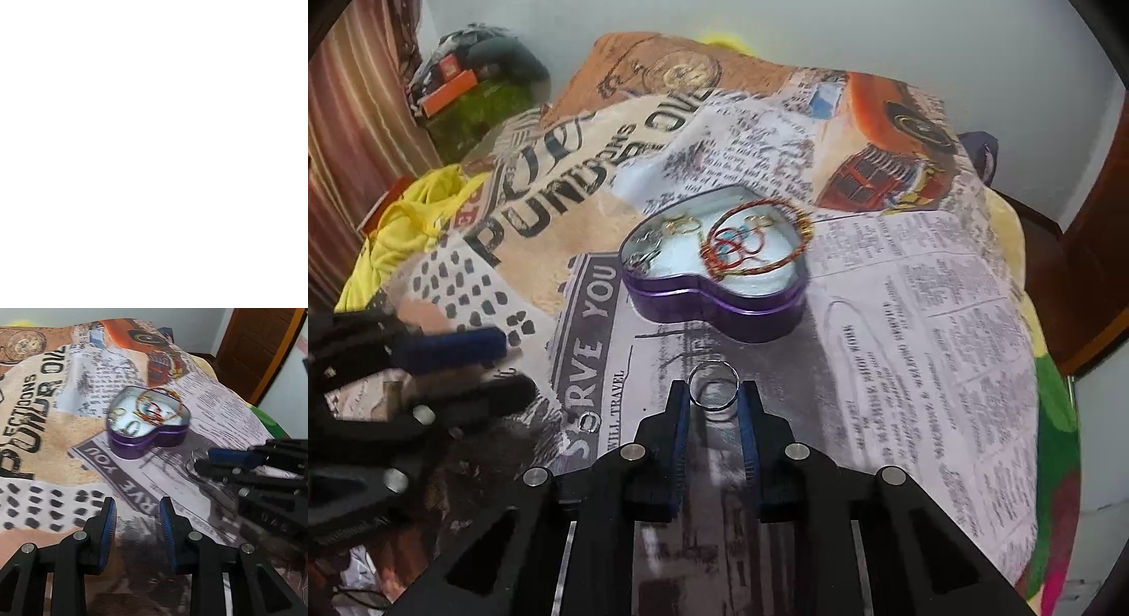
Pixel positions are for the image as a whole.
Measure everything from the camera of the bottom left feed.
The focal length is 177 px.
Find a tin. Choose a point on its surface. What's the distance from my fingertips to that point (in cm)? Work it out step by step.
Where the fingertips would meet: pixel (138, 504), depth ≈ 13.1 cm
Tin: pixel (147, 442), depth ≈ 18.5 cm
Forward = object depth - fingertip depth = 18.5 - 13.1 = 5.4 cm
Right of the fingertips ≈ 1.0 cm
Down from the fingertips ≈ -5.1 cm
Distance = √(forward² + right² + down²) = √(5.4² + 1.0² + (-5.1)²) = 7.5 cm
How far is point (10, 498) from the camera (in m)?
0.11
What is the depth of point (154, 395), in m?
0.23
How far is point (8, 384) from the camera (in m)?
0.21
